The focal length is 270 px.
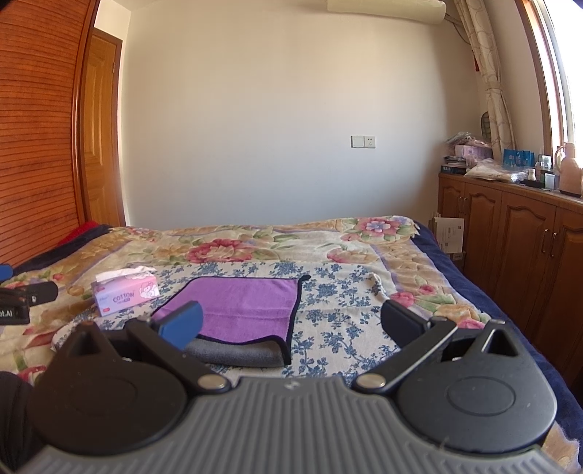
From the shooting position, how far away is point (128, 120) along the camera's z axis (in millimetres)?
1761

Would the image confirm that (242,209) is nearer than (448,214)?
No

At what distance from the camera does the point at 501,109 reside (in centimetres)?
116.2

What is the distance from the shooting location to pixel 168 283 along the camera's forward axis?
0.648m

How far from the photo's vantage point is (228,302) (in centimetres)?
53.7

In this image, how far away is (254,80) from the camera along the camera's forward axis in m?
1.653

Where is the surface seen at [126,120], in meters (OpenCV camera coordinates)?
(-1.378, -0.975, 1.761)

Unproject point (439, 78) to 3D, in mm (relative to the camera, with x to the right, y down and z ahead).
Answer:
(1092, -1191, 1529)

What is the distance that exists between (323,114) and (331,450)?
1.894 meters

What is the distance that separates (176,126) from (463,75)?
224.5cm

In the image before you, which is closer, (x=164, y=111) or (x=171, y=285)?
(x=171, y=285)

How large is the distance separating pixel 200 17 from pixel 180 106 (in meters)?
0.795

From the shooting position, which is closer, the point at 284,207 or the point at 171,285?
the point at 171,285

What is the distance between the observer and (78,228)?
929mm

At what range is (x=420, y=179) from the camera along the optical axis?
176.4 centimetres

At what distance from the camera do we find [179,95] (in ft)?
5.574

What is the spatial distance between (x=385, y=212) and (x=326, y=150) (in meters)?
0.603

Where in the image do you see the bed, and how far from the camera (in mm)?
(255, 244), 1008 mm
